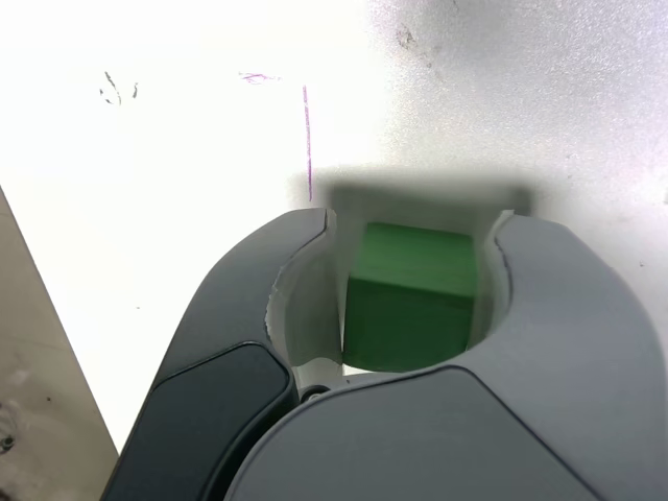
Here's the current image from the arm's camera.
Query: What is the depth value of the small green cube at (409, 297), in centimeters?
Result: The photo places the small green cube at (409, 297) at a depth of 12.0 cm.
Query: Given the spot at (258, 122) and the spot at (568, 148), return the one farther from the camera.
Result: Comparing the spot at (258, 122) with the spot at (568, 148), the object at greater depth is the spot at (258, 122).
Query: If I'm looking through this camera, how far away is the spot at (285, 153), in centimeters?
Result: The spot at (285, 153) is at a depth of 15.5 cm.
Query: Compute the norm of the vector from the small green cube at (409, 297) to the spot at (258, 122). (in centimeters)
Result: The Euclidean distance from the small green cube at (409, 297) to the spot at (258, 122) measures 8.5 cm.
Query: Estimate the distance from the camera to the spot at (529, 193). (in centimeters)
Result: From the viewpoint of this photo, the spot at (529, 193) is 14.0 cm away.
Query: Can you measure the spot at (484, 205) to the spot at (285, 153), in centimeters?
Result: The distance from the spot at (484, 205) to the spot at (285, 153) is 7.6 cm.
